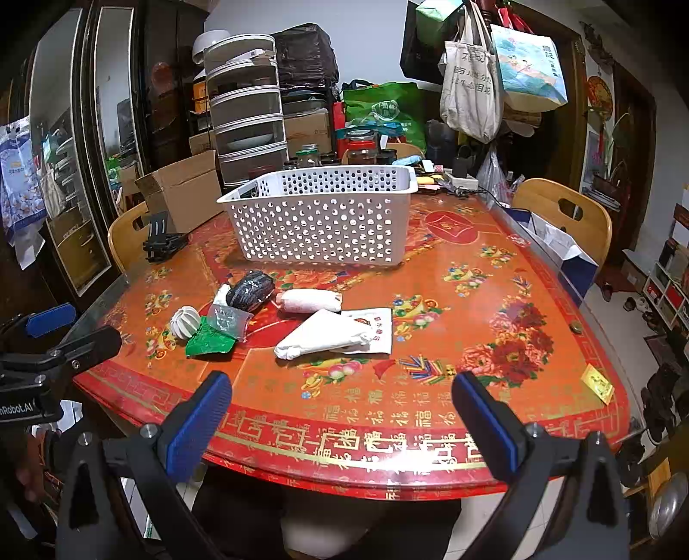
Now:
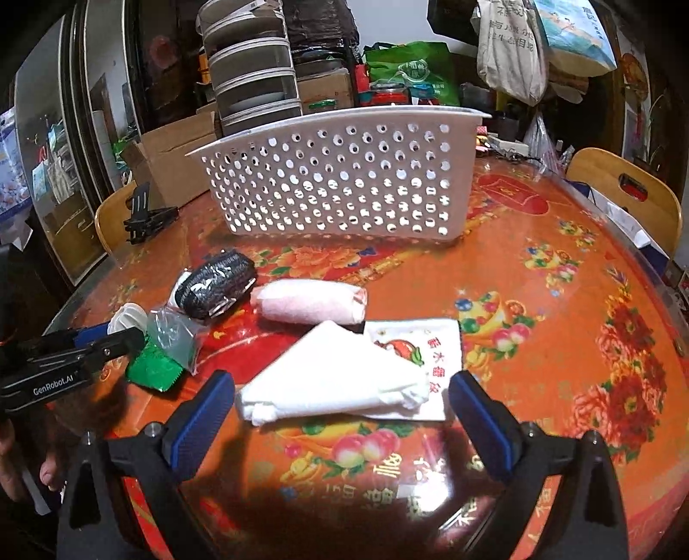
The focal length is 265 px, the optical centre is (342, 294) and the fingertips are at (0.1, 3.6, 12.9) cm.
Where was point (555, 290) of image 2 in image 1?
[462, 293]
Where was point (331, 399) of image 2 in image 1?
[327, 343]
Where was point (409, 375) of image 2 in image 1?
[363, 328]
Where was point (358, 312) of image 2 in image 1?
[338, 305]
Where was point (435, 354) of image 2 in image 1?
[378, 324]
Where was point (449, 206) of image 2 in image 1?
[391, 245]
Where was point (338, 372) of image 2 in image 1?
[330, 329]
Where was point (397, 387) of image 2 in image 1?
[358, 333]
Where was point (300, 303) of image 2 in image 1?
[306, 301]
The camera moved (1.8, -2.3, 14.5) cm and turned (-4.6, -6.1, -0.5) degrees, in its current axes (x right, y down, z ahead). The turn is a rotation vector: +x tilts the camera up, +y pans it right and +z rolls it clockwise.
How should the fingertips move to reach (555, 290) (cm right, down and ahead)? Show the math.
In image 1: (462, 293)
Lens distortion: too large to triangulate
Depth ≈ 17.3 cm
Right of the camera ≈ 18.3 cm
Down from the camera ≈ -0.3 cm
Offset = (right, down, depth) - fingertips = (18.3, -0.3, 17.3) - (0.1, 3.6, 12.9) = (18.2, -3.9, 4.4) cm
Between the fingers? no
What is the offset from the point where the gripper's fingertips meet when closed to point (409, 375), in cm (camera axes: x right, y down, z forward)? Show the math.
In image 1: (363, 328)
Lens distortion: small
Corrected for the turn = (363, 328) rotated by (4.6, 6.1, 0.5) degrees = (391, 307)
Parallax in y = 307 - 375 = -68 px
Pixels from centre = 307 - 294 = 13 px
Depth = (focal length · move down - pixels from centre · move ahead) / parallax = (265 · (-2.3) - 13 · 14.5) / (-68) = (-609.5 - 188.5) / (-68) = -798 / (-68) = 11.7 cm
Right of the camera ≈ 3.1 cm
Down from the camera ≈ 3.8 cm
Offset = (right, down, depth) - fingertips = (3.1, 3.8, 11.7) - (0.1, 3.6, 12.9) = (3.0, 0.2, -1.2) cm
Between the fingers? maybe
